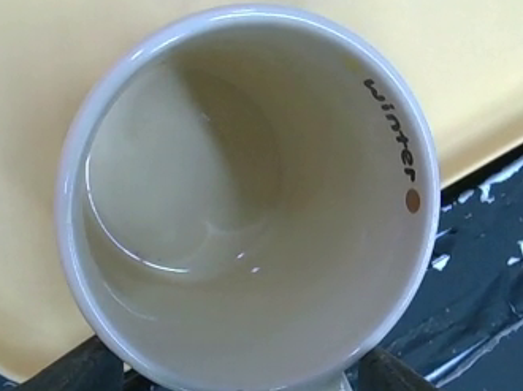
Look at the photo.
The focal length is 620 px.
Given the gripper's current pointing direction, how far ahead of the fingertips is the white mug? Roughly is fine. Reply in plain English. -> The white mug is 75mm ahead.
